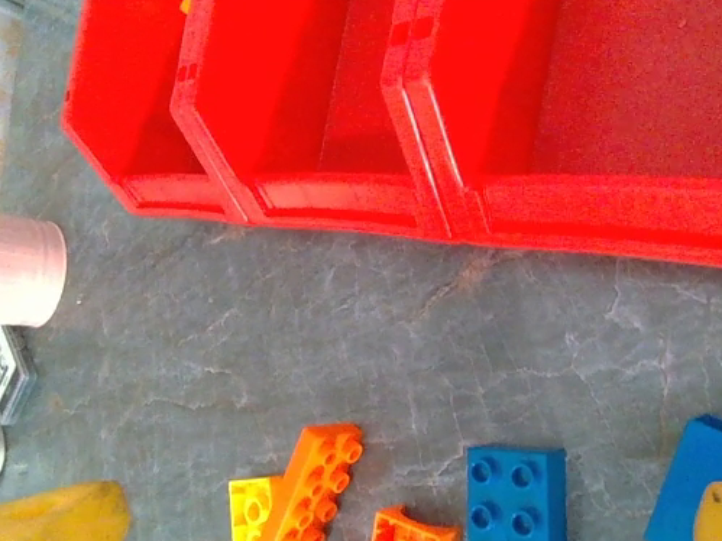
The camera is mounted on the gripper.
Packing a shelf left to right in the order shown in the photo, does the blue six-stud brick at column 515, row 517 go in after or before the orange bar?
after

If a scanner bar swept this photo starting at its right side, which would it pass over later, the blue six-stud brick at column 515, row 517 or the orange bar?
the orange bar

